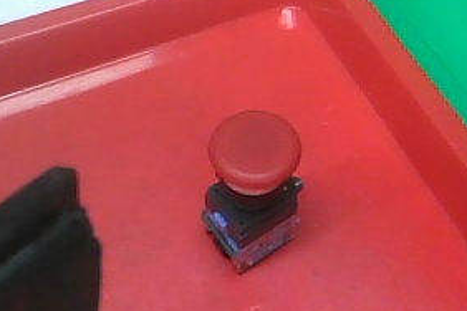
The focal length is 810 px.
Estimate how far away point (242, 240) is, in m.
0.36
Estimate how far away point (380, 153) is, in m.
0.43
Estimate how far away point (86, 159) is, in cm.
40.8
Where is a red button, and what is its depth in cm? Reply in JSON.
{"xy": [255, 148], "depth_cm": 33.3}
